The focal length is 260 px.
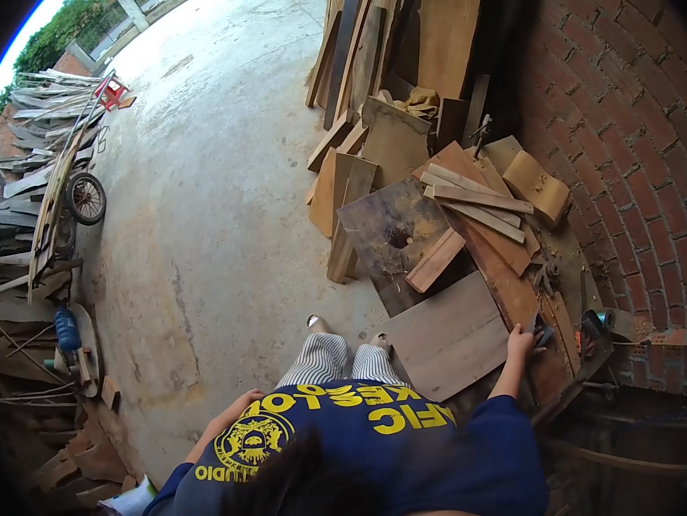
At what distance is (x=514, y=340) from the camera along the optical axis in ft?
1.758

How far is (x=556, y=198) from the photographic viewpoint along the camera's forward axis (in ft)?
2.013

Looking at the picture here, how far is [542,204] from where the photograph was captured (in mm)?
631

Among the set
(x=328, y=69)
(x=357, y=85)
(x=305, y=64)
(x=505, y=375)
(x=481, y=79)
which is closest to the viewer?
(x=505, y=375)

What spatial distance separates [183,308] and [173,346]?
30.2cm

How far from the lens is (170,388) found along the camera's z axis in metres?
1.443

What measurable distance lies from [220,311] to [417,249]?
52.57 inches

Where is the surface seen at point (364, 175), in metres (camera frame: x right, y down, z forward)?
(0.088, -0.354, 1.098)

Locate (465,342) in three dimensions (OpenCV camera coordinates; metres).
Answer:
(0.318, 0.222, 0.613)

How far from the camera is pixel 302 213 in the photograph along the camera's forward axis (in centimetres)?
159.0

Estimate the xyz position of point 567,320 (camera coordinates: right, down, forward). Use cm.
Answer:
(67.9, 19.2, 57.2)

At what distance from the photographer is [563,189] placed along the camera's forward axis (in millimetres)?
615

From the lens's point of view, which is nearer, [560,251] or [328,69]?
[560,251]

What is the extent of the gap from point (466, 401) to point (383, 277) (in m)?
0.423

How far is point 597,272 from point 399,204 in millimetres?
1029

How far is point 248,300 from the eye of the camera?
1.532 m

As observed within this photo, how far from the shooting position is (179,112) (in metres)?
2.068

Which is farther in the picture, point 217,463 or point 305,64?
point 305,64

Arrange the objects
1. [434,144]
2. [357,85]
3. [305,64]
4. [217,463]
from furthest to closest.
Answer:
[305,64] > [357,85] > [434,144] > [217,463]

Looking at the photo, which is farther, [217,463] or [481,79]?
[481,79]

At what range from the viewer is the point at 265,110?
1.843 meters

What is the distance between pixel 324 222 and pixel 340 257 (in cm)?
21.4

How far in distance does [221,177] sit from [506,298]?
1909 mm
